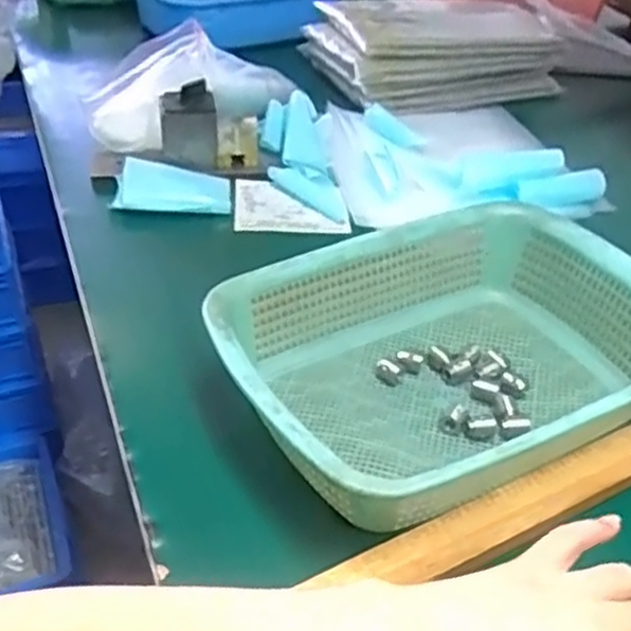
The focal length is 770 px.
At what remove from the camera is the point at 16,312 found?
1.137 m

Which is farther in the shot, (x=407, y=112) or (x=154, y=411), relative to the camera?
(x=407, y=112)

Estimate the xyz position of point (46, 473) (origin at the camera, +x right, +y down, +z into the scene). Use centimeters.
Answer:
(-43.6, 25.8, 121.3)

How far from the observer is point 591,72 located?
1040 mm

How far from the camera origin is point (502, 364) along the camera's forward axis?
1.888 feet

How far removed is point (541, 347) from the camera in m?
0.600

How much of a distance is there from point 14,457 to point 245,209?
70.4 centimetres

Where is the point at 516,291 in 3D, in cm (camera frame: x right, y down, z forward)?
(16.3, -1.6, 63.7)

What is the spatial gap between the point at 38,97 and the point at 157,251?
0.339 m

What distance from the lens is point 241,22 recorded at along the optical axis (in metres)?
1.132

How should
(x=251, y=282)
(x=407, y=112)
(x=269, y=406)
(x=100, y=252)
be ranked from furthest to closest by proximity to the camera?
(x=407, y=112)
(x=100, y=252)
(x=251, y=282)
(x=269, y=406)

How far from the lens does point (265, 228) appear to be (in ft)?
2.473

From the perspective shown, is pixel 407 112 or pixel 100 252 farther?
pixel 407 112

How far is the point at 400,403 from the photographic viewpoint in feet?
1.814

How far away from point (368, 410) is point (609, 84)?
2.339ft

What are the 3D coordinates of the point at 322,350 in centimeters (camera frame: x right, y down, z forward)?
(0.5, 3.0, 58.9)

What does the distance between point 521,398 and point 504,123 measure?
1.858 feet

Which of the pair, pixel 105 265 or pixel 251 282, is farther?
pixel 105 265

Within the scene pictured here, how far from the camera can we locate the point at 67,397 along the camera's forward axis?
1.254 m

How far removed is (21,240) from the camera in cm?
172.7

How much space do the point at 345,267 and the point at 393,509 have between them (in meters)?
0.205

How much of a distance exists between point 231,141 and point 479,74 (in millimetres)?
367

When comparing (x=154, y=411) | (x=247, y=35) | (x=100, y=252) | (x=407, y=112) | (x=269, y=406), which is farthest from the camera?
(x=247, y=35)
